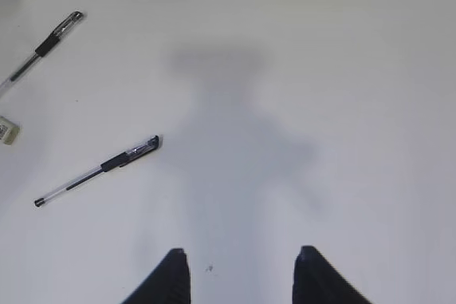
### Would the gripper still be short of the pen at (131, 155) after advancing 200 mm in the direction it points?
yes

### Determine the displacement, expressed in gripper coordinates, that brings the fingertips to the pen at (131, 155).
left: 109 mm, down: 79 mm and forward: 294 mm

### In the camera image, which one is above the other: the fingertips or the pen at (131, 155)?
the pen at (131, 155)

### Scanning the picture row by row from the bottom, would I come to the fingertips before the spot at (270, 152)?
yes

